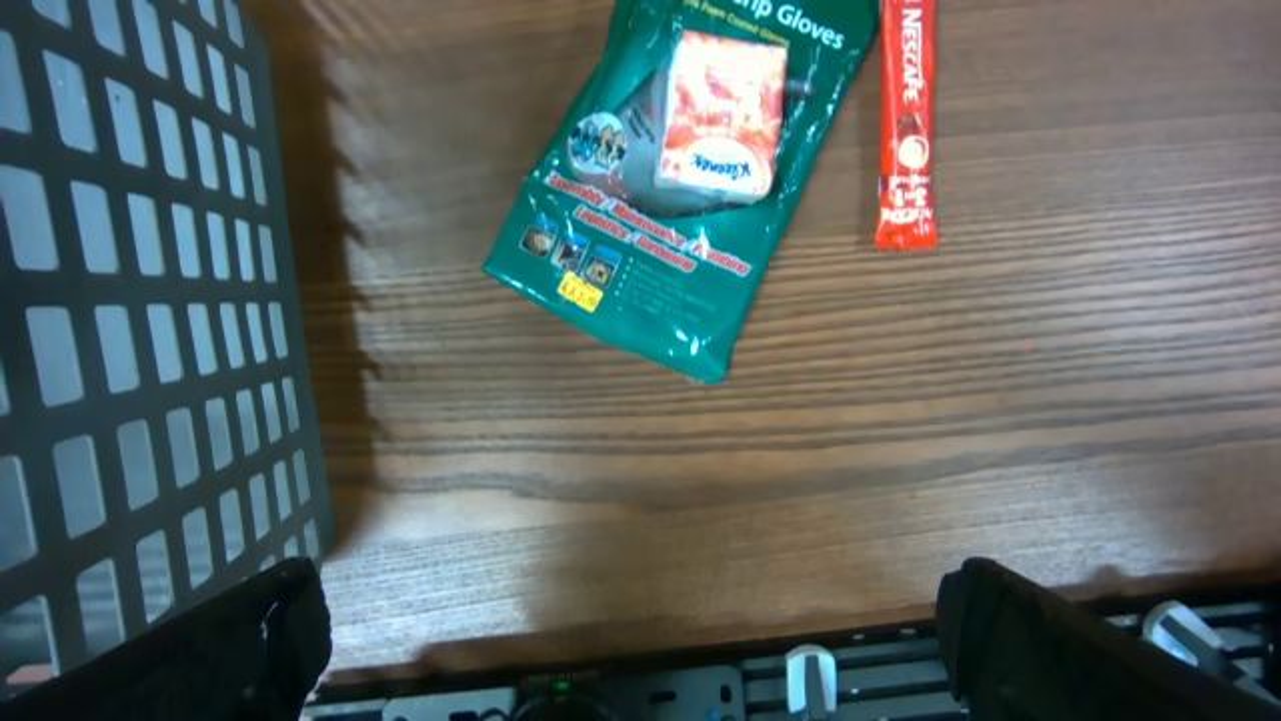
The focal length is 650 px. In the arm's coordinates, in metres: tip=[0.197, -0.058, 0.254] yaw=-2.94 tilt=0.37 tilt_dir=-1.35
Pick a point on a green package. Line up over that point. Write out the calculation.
Green package: at (665, 183)
Spot straight below the gripper: (643, 382)
Error right in the picture: about 0.010 m
Error up in the picture: about 0.103 m
Picture right, in the arm's axes = (cos(yaw), sin(yaw)) = (cos(-2.94), sin(-2.94)) = (-0.980, -0.200)
Picture up, in the arm's axes = (-sin(yaw), cos(yaw)) = (0.200, -0.980)
Move = error right * picture right + error up * picture up = 0.010 * (-0.980, -0.200) + 0.103 * (0.200, -0.980) = (0.011, -0.103) m
Goal = tip + move = (0.197, -0.058) + (0.011, -0.103) = (0.208, -0.161) m
Distance to move = sqrt(0.011^2 + (-0.103)^2) = 0.104 m
Lined up to begin with (within 0.02 m)? 0.104 >= 0.02, so no
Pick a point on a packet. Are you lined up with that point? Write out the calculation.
Packet: at (905, 227)
Spot straight below the gripper: (643, 382)
Error right in the picture: about 0.138 m
Error up in the picture: about 0.086 m
Picture right, in the arm's axes = (cos(yaw), sin(yaw)) = (cos(-2.94), sin(-2.94)) = (-0.980, -0.200)
Picture up, in the arm's axes = (-sin(yaw), cos(yaw)) = (0.200, -0.980)
Move = error right * picture right + error up * picture up = 0.138 * (-0.980, -0.200) + 0.086 * (0.200, -0.980) = (-0.118, -0.112) m
Goal = tip + move = (0.197, -0.058) + (-0.118, -0.112) = (0.079, -0.170) m
Distance to move = sqrt((-0.118)^2 + (-0.112)^2) = 0.163 m
Lined up (within 0.02 m)? 0.163 >= 0.02, so no
